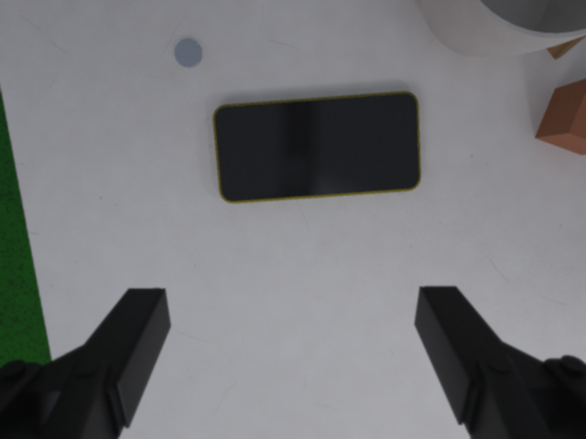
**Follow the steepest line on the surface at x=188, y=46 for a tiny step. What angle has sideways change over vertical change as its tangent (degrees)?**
About 90°

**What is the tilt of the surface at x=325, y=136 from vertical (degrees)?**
About 90°

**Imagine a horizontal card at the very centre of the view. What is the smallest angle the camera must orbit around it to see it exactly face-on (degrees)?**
About 7°

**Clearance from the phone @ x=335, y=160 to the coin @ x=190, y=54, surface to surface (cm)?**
About 3.5cm

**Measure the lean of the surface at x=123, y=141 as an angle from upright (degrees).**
About 90°

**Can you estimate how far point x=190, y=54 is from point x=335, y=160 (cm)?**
About 13.3cm

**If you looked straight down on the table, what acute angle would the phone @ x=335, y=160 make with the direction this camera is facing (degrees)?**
About 83°

